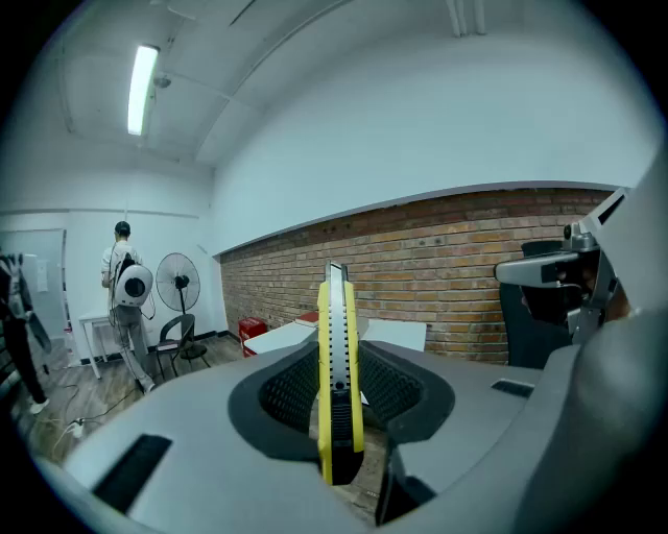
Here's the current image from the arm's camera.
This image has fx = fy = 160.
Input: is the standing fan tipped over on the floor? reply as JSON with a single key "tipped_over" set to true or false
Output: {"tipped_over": false}
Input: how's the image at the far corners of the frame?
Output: Dark, heavy fisheye vignetting
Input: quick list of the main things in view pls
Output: A yellow and black tool in the gripper, a brick wall, white tables, a standing fan, chairs, a red box-like object, a ceiling light and two people.
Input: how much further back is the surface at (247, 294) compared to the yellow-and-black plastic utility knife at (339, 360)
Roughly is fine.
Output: 171 centimeters
